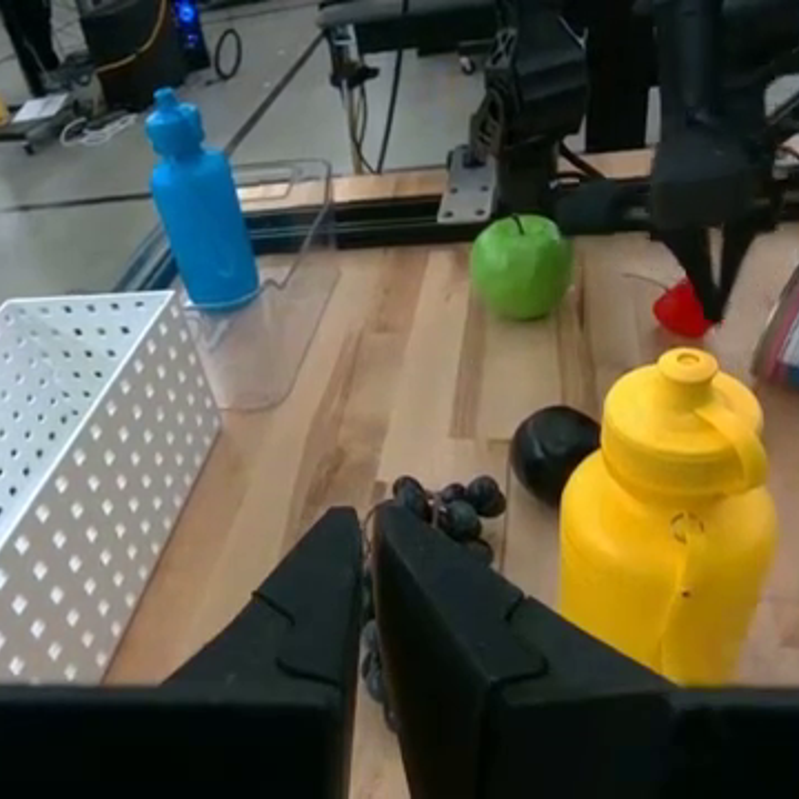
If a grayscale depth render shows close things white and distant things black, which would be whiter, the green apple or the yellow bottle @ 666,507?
the yellow bottle
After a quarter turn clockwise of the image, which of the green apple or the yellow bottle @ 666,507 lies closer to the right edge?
the green apple
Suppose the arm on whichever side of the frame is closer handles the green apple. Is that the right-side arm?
yes
